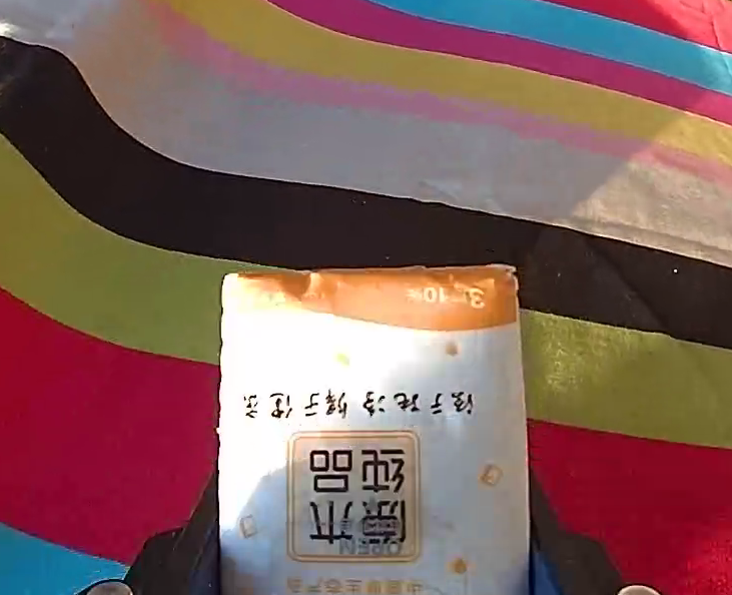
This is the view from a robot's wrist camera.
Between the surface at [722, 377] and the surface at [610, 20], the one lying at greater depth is the surface at [610, 20].
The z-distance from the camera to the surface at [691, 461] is seventeen centimetres.
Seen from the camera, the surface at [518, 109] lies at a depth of twenty-eight centimetres.
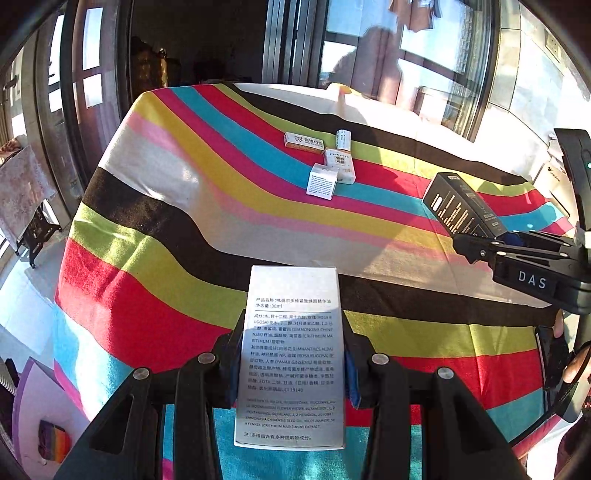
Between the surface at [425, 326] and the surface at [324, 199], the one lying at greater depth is the surface at [324, 199].
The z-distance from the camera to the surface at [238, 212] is twenty-eight centimetres.
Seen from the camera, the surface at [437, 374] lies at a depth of six centimetres.
